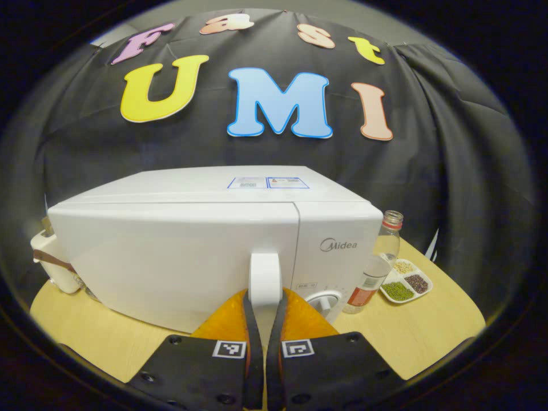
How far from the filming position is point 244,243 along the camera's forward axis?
0.452 ft

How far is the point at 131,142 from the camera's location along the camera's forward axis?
0.454 m

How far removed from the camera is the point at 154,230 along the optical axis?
0.126 metres

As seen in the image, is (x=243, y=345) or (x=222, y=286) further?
(x=222, y=286)

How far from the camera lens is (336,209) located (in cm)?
14.5

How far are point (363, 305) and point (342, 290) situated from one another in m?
0.184

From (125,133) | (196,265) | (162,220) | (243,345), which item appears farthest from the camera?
(125,133)

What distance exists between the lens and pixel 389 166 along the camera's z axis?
642mm

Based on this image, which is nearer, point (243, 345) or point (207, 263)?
point (243, 345)

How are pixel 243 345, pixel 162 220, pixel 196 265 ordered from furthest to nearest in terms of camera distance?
1. pixel 196 265
2. pixel 162 220
3. pixel 243 345

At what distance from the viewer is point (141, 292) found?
0.519 ft

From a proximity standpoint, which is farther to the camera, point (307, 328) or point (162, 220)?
point (162, 220)

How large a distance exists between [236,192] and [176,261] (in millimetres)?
97

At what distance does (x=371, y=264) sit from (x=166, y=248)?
0.274 metres

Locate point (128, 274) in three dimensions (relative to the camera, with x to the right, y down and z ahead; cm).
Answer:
(-16.8, 9.1, 14.6)

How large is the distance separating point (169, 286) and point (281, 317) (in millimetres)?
133

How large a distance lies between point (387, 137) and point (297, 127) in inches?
16.07

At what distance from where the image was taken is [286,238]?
13.9cm

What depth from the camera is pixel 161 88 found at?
0.425m

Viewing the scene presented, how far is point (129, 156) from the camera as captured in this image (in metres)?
0.468

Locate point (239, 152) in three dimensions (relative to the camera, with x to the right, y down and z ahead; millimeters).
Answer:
(-114, -205, 582)

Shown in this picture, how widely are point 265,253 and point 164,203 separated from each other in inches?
4.01

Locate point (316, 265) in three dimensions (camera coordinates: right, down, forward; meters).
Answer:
(0.039, 0.060, 0.153)
